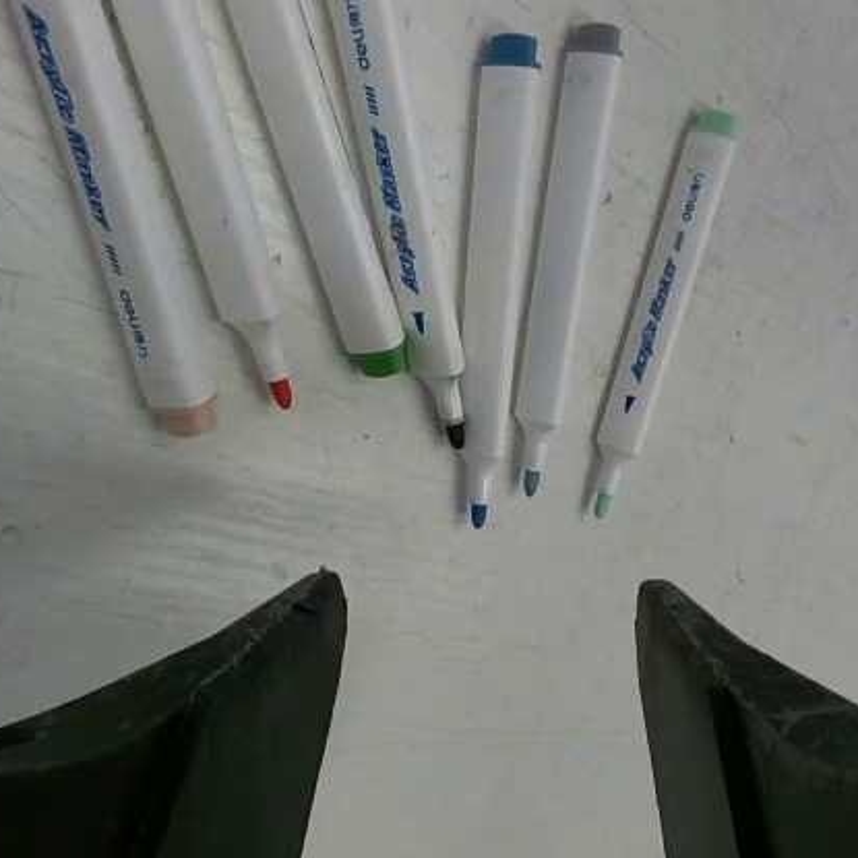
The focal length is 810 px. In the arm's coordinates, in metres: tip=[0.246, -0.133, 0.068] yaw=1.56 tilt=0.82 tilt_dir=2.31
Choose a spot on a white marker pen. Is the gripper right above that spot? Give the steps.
White marker pen: at (418, 278)
Where the gripper would land: (347, 508)
Error right in the image ~ 0.014 m
Error up in the image ~ 0.053 m
Image right, in the arm's axes = (cos(yaw), sin(yaw)) = (cos(1.56), sin(1.56)) = (0.011, 1.000)
Image up, in the arm's axes = (-sin(yaw), cos(yaw)) = (-1.000, 0.011)
Move = error right * image right + error up * image up = 0.014 * (0.011, 1.000) + 0.053 * (-1.000, 0.011) = (-0.053, 0.015) m
Target = tip + move = (0.246, -0.133) + (-0.053, 0.015) = (0.193, -0.118) m
Distance to move = sqrt((-0.053)**2 + 0.015**2) = 0.055 m
Lined up (within 0.02 m)? 0.055 >= 0.02, so no
